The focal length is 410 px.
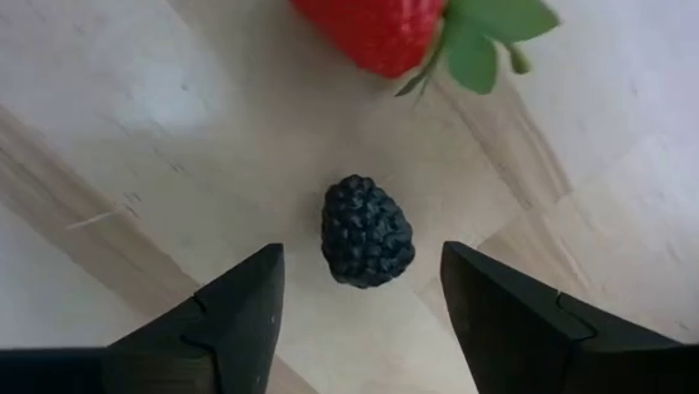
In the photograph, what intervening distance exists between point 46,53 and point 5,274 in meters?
0.058

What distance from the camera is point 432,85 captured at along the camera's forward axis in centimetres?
10.8

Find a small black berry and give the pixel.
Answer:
(367, 234)

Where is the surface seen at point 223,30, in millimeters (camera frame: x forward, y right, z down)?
(95, -29, -39)

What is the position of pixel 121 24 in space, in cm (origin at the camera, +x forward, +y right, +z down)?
(9.0, -5.2, -3.9)

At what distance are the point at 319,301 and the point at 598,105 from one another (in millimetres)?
98

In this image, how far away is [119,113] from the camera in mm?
96

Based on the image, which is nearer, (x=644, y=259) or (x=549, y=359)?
(x=549, y=359)

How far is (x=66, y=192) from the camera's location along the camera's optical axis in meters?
0.099

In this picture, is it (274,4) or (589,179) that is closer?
(274,4)

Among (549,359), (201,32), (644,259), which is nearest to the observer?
(549,359)

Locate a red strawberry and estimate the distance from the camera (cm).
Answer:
(374, 14), 7.5 cm

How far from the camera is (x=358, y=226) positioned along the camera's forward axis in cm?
9.8

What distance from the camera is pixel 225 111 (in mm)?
100

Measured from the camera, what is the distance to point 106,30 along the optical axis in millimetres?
90

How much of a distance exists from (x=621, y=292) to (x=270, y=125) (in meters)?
0.128

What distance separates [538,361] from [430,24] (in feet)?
0.203

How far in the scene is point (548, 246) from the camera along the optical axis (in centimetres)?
13.0

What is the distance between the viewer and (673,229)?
13.7 centimetres
